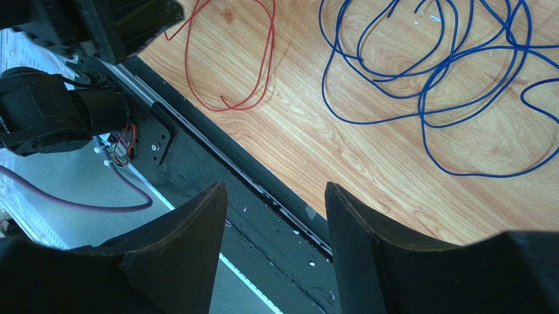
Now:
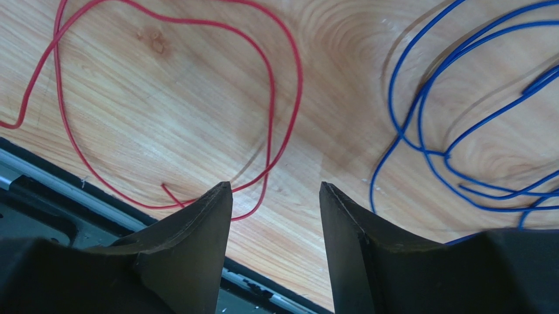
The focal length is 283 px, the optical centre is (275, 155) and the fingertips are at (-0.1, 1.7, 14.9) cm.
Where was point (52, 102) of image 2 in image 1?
[182, 51]
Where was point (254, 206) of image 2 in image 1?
[258, 101]
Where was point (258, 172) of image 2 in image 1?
[266, 81]
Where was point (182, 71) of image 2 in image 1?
[236, 27]
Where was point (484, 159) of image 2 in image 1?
[382, 60]
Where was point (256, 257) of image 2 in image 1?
[266, 152]
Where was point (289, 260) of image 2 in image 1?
[285, 154]
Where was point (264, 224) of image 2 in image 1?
[270, 121]
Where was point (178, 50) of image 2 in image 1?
[235, 17]
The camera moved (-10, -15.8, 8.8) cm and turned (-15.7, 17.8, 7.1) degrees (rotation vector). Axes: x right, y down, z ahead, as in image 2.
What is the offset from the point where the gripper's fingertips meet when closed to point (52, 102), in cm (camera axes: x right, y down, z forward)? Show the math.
Same point in image 1: (182, 51)
Lens distortion: small
With the camera's turn undone = (182, 51) rotated by (15.7, -17.8, -7.1) degrees = (16, -60)
Disparity in y = -60 - 102 = -162 px
Pixels from centre = -60 - 155 = -215 px
Depth = (focal length · move down - pixels from centre · move ahead) / disparity = (283 · (-15.8) - (-215) · 8.8) / (-162) = (-4471.4 - (-1892)) / (-162) = -2579.4 / (-162) = 15.9 cm
Right of the camera ≈ -12.7 cm
Down from the camera ≈ -3.0 cm
Offset = (right, down, depth) - fingertips = (-12.7, -3.0, 15.9) - (-0.1, 1.7, 14.9) = (-12.6, -4.7, 1.0) cm
Is that point where the fingertips would close? no
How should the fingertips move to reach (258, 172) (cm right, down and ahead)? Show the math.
Same point in image 1: (266, 81)
Lens distortion: small
With the camera's turn undone = (266, 81) rotated by (15.7, -17.8, -7.1) degrees = (150, -12)
Disparity in y = -12 - 172 = -184 px
Pixels from centre = -12 - 155 = -167 px
Depth = (focal length · move down - pixels from centre · move ahead) / disparity = (283 · (-15.8) - (-167) · 8.8) / (-184) = (-4471.4 - (-1469.6)) / (-184) = -3001.8 / (-184) = 16.3 cm
Right of the camera = (x - centre x) · depth / focal length = (258 - 275) · 16.3 / 283 = -1.0 cm
Down from the camera = (y - centre y) · depth / focal length = (172 - 155) · 16.3 / 283 = 1.0 cm
Offset = (right, down, depth) - fingertips = (-1.0, 1.0, 16.3) - (-0.1, 1.7, 14.9) = (-0.9, -0.7, 1.4) cm
Is that point where the fingertips would close? maybe
